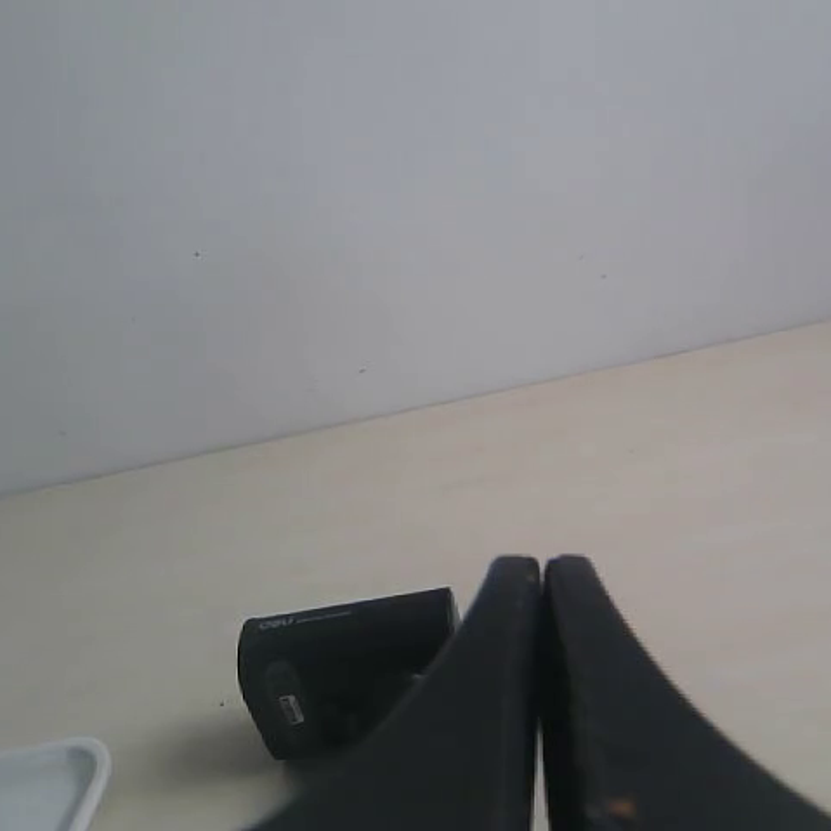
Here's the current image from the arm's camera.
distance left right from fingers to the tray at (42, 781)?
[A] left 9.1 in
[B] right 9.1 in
[A]
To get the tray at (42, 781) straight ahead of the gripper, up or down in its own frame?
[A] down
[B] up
[A]
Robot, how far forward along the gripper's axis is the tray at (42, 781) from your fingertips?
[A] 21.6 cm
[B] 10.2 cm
[A]
